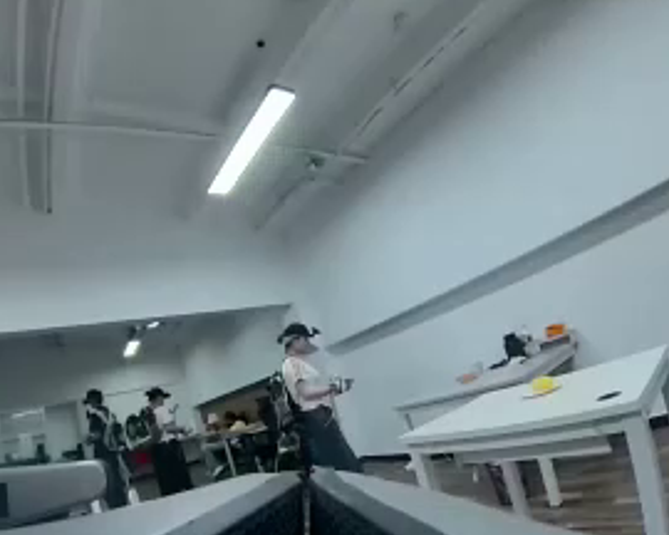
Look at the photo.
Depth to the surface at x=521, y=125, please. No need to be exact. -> 260 centimeters
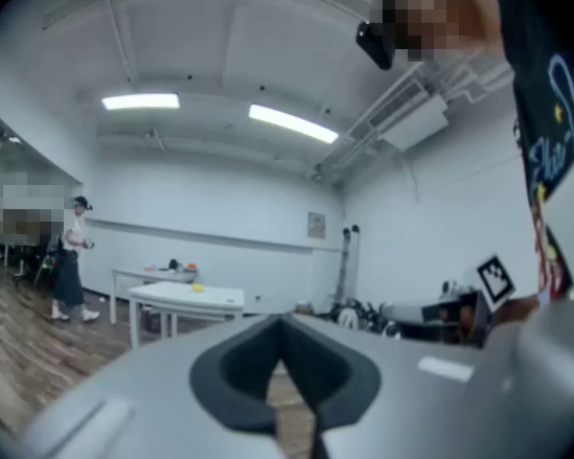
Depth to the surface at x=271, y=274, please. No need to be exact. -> 299 centimeters
